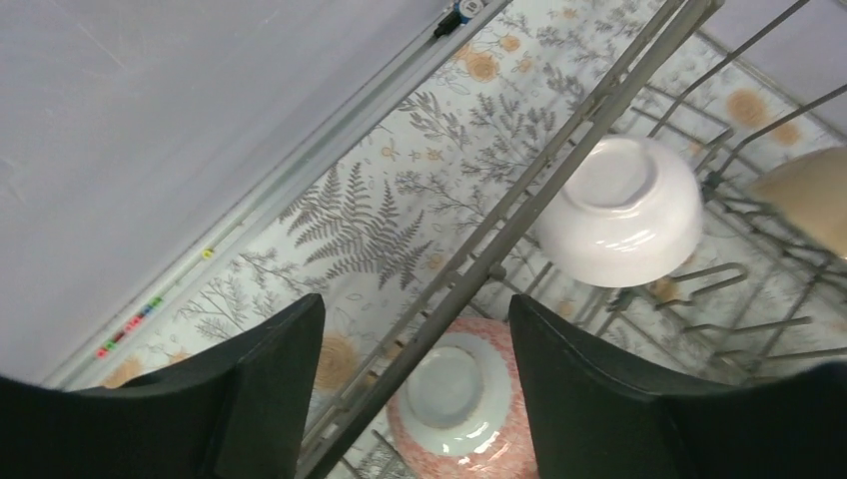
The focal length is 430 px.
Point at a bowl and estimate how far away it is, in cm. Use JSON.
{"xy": [618, 225], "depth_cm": 26.0}
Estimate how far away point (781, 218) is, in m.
0.27
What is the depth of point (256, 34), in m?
0.28
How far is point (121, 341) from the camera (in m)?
0.38
